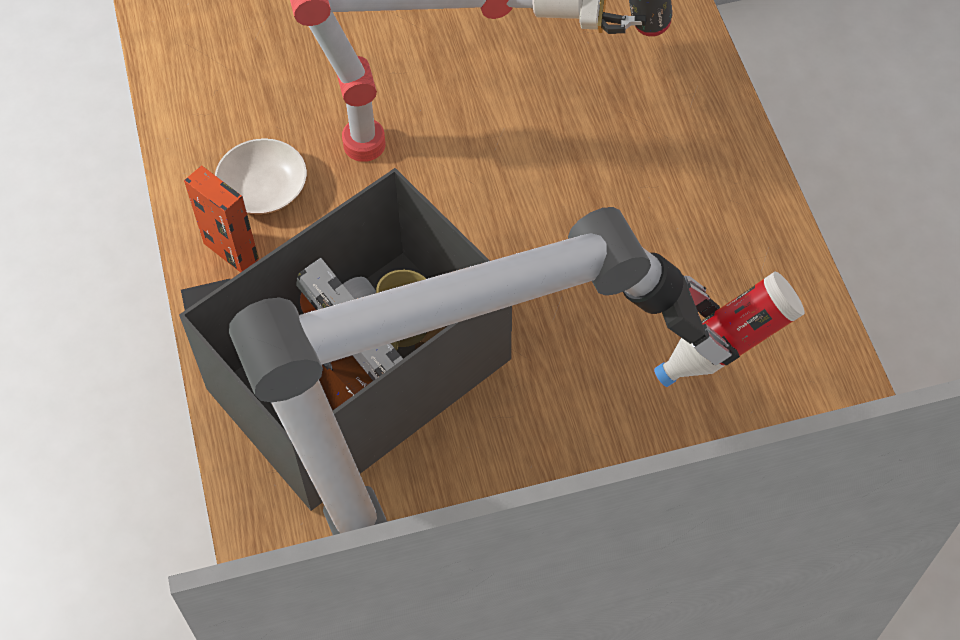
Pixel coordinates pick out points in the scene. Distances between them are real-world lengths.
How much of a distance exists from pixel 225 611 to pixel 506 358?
0.699 m

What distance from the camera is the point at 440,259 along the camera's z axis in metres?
2.189

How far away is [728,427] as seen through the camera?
7.068ft

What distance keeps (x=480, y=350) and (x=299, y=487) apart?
1.061 feet

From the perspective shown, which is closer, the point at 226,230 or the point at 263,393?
the point at 263,393

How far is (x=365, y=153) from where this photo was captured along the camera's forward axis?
2.383 m

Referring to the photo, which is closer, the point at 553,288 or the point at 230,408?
the point at 553,288

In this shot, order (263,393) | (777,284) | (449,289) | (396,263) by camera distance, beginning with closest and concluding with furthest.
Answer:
(263,393), (449,289), (777,284), (396,263)

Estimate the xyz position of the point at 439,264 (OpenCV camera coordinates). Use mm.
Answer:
(-61, -84, 2206)

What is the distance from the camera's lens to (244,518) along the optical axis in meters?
2.090

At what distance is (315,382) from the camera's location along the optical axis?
4.803 feet

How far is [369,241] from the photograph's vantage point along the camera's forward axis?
221.4cm

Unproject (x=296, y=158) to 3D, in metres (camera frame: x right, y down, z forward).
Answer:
(-0.298, -0.262, 2.377)

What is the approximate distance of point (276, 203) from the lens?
2.359m

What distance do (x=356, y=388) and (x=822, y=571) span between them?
72.1 cm

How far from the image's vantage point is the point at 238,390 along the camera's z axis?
198.5 centimetres

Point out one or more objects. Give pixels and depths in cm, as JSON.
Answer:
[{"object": "jar", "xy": [653, 15], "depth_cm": 227.0}, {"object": "bottle", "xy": [738, 326], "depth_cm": 185.1}]

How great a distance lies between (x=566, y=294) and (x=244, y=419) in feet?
1.764
